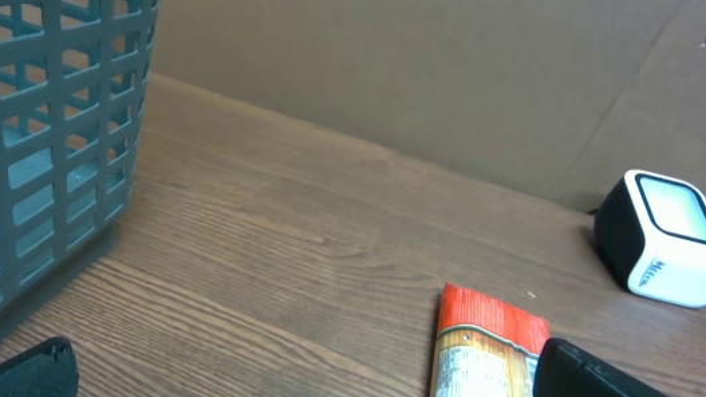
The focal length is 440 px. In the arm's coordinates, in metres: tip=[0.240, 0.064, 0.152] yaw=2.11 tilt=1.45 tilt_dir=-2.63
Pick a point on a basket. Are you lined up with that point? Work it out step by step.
Basket: at (10, 46)
Spot straight below the gripper: below the image
Offset right in the image: about -0.121 m
Offset up in the image: about 0.119 m
Image right, in the arm's axes = (cos(yaw), sin(yaw)) = (cos(2.11), sin(2.11)) = (-0.513, 0.858)
Image up, in the arm's axes = (-sin(yaw), cos(yaw)) = (-0.858, -0.513)
Move = offset right * image right + offset up * image up = -0.121 * (-0.513, 0.858) + 0.119 * (-0.858, -0.513) = (-0.040, -0.165) m
New position = tip + move = (0.240, 0.064) + (-0.040, -0.165) = (0.200, -0.101) m
Distance to move = sqrt((-0.040)^2 + (-0.165)^2) = 0.170 m
Lined up (within 0.02 m)? 0.170 >= 0.02, so no
